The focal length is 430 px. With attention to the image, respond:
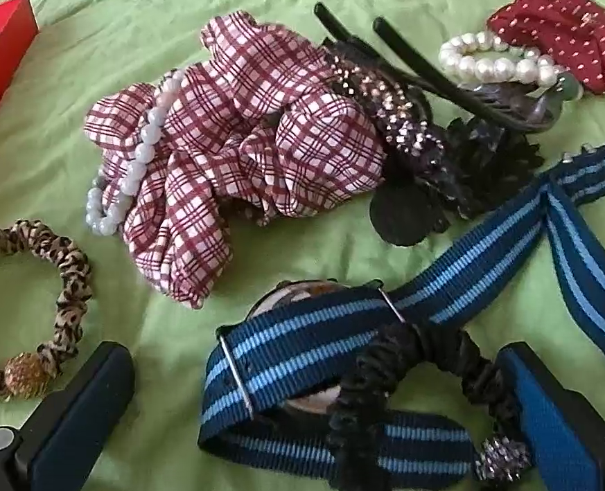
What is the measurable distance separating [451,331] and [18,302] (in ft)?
0.419

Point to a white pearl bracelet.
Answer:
(493, 65)

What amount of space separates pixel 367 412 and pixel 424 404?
22 millimetres

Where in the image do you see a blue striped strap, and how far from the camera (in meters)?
(458, 280), 0.112 meters

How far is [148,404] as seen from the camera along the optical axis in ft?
0.320

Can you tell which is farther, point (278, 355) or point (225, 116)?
point (225, 116)

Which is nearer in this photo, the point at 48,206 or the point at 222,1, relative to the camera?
the point at 48,206

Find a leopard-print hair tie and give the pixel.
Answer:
[70, 280]

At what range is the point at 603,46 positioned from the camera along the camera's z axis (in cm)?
14.7

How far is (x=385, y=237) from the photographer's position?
116 millimetres

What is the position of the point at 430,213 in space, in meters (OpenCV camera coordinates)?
(0.036, -0.009, 0.117)

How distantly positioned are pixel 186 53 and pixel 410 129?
123 mm

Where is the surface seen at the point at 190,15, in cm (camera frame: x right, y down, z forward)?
(-6.1, -12.2, 19.9)

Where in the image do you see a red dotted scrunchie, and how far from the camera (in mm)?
(562, 34), 154 mm

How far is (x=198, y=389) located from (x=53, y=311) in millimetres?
54

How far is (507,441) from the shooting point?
0.270 feet

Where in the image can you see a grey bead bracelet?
[139, 155]

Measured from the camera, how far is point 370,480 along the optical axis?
0.074m

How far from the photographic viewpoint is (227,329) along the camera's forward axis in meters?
0.097

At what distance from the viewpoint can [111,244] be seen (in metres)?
0.126

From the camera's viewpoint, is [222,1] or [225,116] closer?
[225,116]

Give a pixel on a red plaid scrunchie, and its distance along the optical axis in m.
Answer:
(250, 134), 0.115 m

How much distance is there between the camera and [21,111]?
16.9 cm
